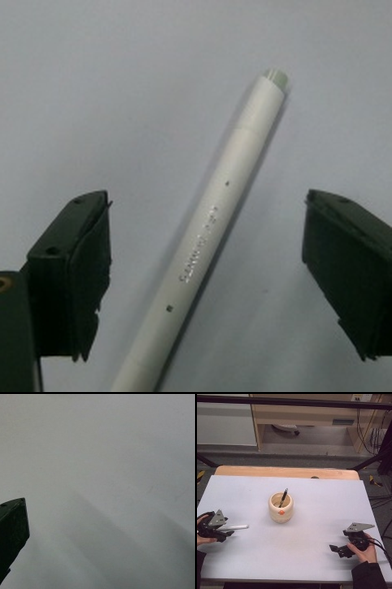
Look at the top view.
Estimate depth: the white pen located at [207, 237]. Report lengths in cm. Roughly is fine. ~13cm
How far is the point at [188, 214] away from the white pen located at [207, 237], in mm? ~18mm
